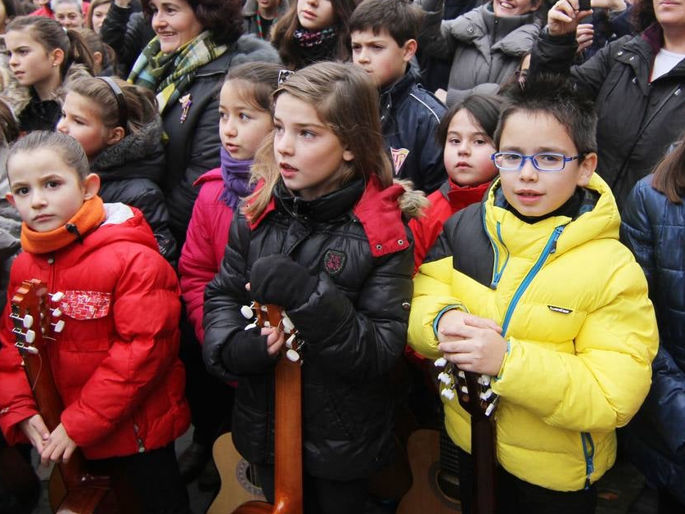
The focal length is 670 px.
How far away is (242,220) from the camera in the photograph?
2131mm

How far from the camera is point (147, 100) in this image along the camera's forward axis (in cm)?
285

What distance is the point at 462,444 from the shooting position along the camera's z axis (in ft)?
6.84

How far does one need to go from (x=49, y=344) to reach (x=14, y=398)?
0.22 m

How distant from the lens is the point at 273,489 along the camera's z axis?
2.12 meters

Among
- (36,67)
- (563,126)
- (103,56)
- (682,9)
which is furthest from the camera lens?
(103,56)

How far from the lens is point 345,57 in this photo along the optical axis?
321 centimetres

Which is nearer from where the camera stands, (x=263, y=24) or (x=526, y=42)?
(x=526, y=42)

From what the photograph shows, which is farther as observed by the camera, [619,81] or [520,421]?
[619,81]

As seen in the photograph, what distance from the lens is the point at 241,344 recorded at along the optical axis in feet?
6.17

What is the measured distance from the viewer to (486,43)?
3.79 m

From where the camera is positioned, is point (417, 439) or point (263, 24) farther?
point (263, 24)

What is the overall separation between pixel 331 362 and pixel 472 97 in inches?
48.7

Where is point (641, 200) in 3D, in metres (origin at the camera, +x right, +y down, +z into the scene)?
(0.90, -0.17, 2.04)

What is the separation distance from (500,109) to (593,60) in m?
0.76

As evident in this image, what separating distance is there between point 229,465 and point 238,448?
1.98 ft

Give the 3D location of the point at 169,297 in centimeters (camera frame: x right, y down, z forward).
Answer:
(-59, 14, 229)

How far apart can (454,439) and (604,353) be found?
0.56 metres

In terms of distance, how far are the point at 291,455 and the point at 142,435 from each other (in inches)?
25.3

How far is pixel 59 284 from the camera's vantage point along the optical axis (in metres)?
2.21

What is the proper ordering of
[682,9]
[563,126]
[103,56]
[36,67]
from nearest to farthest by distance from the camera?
[563,126] < [682,9] < [36,67] < [103,56]

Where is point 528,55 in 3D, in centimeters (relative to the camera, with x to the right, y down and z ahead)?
(93, -101, 333)

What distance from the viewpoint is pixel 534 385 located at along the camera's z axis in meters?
1.73
